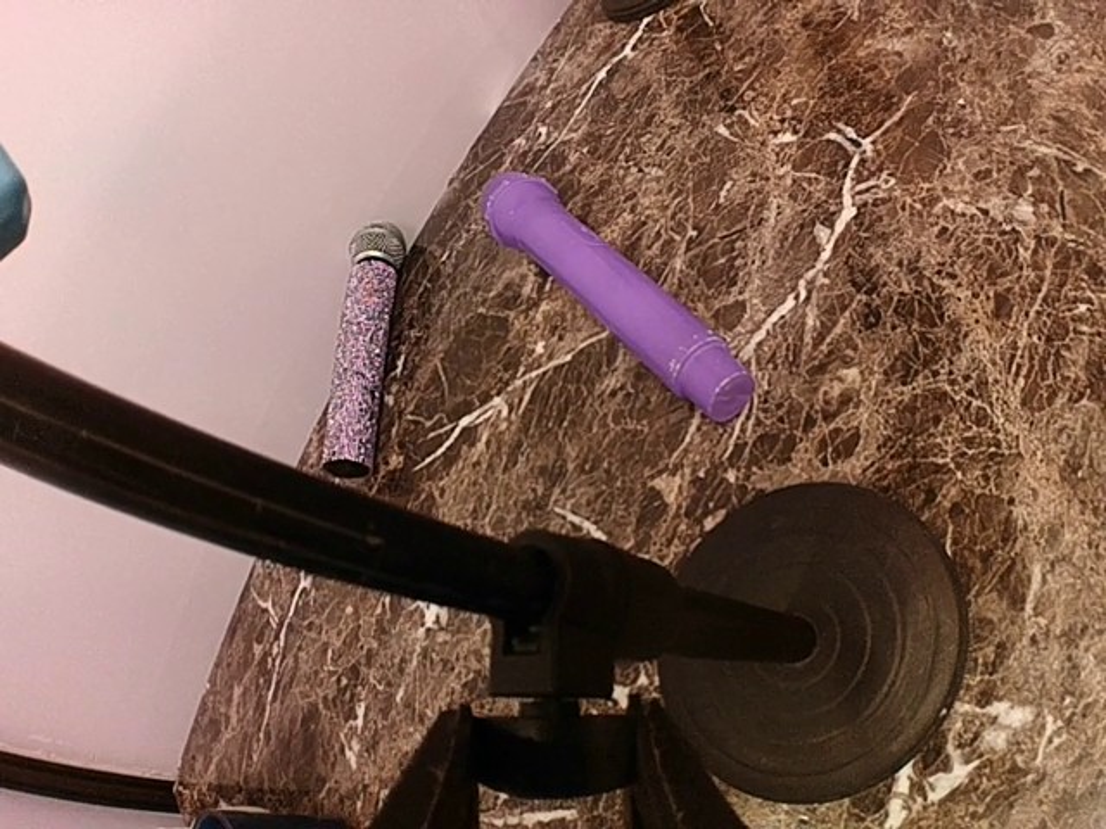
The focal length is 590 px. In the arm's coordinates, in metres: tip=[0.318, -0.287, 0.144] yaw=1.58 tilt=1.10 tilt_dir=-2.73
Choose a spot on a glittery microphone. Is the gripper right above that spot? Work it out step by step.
Glittery microphone: at (377, 249)
Where the gripper would land: (553, 730)
Error right in the picture ≈ -0.247 m
Error up in the picture ≈ 0.364 m
Picture right, in the arm's axes = (cos(yaw), sin(yaw)) = (cos(1.58), sin(1.58)) = (-0.009, 1.000)
Picture up, in the arm's axes = (-sin(yaw), cos(yaw)) = (-1.000, -0.009)
Move = error right × picture right + error up × picture up = -0.247 × (-0.009, 1.000) + 0.364 × (-1.000, -0.009) = (-0.362, -0.250) m
Target = tip + move = (0.318, -0.287) + (-0.362, -0.250) = (-0.044, -0.537) m
Distance to move = √((-0.362)² + (-0.250)²) = 0.440 m
Lined up (within 0.02 m)? 0.440 ≥ 0.02, so no
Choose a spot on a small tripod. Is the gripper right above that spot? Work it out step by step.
Small tripod: at (807, 634)
Where the gripper would land: (553, 730)
Error right in the picture ≈ 0.021 m
Error up in the picture ≈ 0.024 m
Picture right, in the arm's axes = (cos(yaw), sin(yaw)) = (cos(1.58), sin(1.58)) = (-0.009, 1.000)
Picture up, in the arm's axes = (-sin(yaw), cos(yaw)) = (-1.000, -0.009)
Move = error right × picture right + error up × picture up = 0.021 × (-0.009, 1.000) + 0.024 × (-1.000, -0.009) = (-0.024, 0.021) m
Target = tip + move = (0.318, -0.287) + (-0.024, 0.021) = (0.294, -0.266) m
Distance to move = √((-0.024)² + 0.021²) = 0.032 m
Lined up (within 0.02 m)? 0.032 ≥ 0.02, so no
